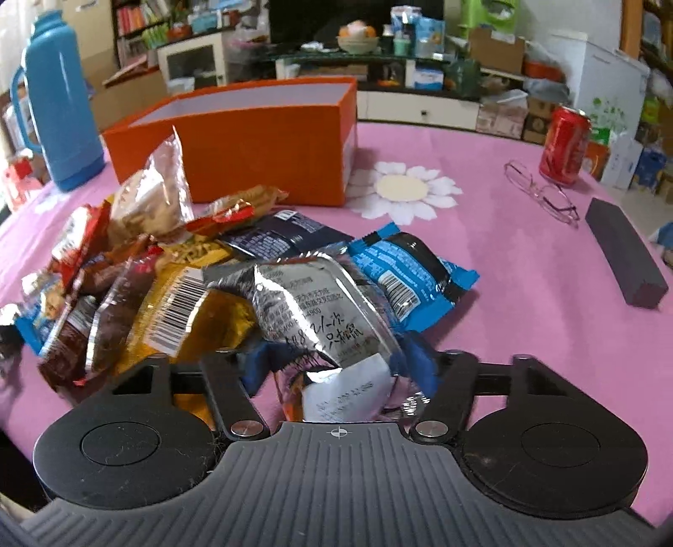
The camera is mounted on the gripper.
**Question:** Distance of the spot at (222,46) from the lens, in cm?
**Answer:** 134.5cm

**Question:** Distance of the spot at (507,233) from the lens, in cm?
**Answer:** 27.2cm

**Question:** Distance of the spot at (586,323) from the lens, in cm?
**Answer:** 18.8cm

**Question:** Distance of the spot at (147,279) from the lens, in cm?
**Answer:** 16.1cm

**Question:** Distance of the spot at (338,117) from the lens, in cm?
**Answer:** 24.0cm

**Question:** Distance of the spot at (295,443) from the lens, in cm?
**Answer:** 5.2cm

